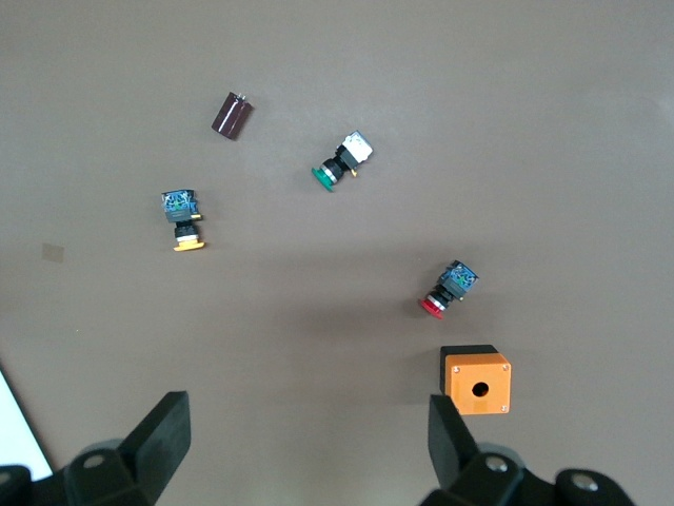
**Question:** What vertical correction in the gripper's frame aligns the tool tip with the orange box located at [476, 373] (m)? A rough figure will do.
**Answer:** down by 0.13 metres

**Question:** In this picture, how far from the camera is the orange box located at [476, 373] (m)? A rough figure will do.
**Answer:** about 0.52 metres

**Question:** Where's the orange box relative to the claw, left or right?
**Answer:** right

